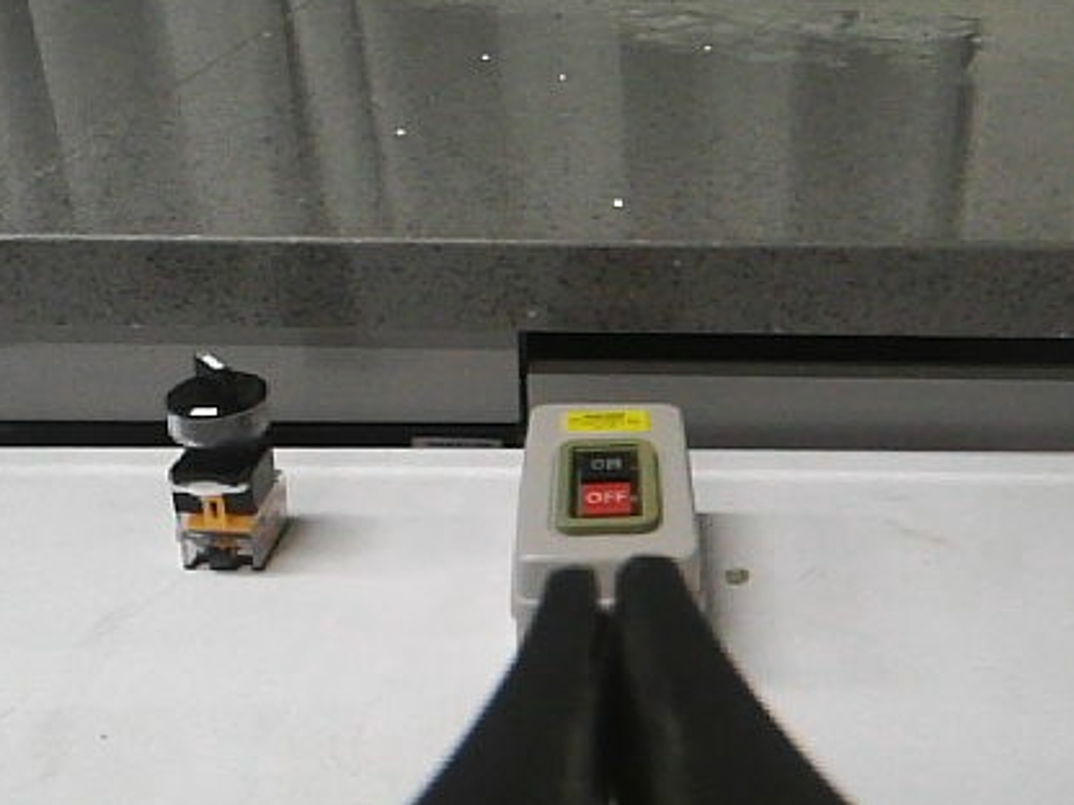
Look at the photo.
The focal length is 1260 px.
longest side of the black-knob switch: 7.4 cm.
